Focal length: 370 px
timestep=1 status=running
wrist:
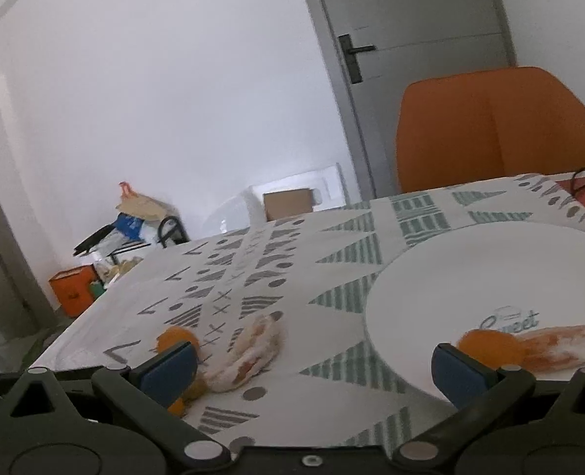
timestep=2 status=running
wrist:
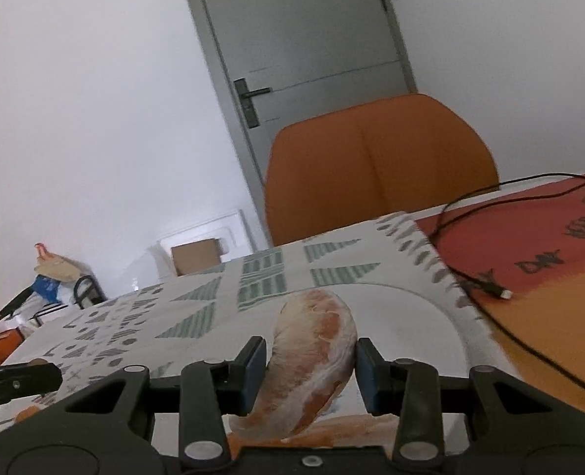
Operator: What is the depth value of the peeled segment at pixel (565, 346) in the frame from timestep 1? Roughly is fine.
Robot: 6 inches, roughly.
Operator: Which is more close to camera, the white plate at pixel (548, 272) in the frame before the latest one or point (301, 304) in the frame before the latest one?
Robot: The white plate at pixel (548, 272) in the frame before the latest one, I think.
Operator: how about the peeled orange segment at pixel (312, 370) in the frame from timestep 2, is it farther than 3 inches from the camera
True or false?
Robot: true
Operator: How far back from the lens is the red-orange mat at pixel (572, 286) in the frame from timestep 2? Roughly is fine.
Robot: 9 inches from the camera.
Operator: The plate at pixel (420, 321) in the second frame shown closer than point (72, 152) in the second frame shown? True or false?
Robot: true
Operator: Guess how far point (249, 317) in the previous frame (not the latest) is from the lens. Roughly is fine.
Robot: Around 14 inches.
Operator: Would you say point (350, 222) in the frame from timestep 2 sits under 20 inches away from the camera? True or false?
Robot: false
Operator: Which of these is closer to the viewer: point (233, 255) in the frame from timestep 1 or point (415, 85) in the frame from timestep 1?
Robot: Should be point (233, 255) in the frame from timestep 1.
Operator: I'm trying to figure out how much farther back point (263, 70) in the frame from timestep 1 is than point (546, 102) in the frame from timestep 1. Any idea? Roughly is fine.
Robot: It's 39 inches deeper.
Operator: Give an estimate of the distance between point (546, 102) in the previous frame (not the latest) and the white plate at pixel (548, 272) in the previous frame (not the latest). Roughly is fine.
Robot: Around 23 inches.
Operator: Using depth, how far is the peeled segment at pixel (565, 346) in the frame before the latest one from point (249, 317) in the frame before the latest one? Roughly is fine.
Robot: Approximately 11 inches.
